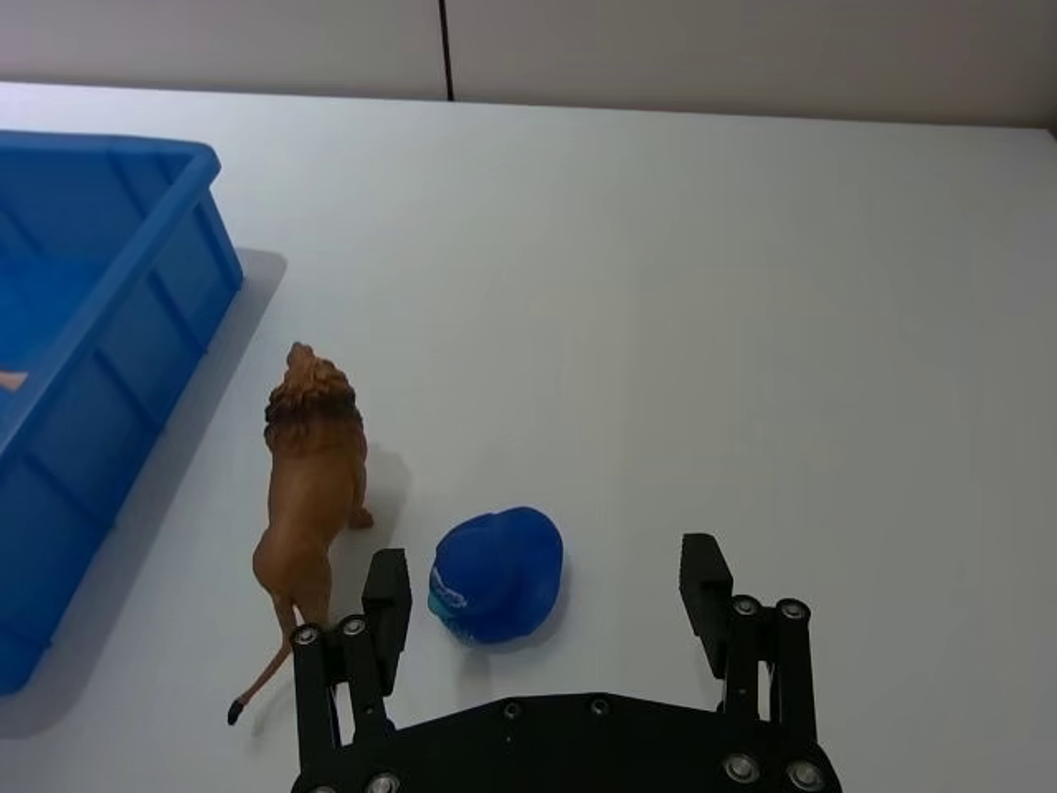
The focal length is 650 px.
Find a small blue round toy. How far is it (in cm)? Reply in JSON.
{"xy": [497, 565], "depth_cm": 22.0}
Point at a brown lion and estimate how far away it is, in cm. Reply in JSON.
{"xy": [314, 433], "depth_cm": 22.0}
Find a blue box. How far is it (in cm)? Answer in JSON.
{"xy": [119, 265], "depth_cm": 25.2}
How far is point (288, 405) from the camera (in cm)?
21.9
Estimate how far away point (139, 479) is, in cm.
27.2
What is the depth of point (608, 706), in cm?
11.2
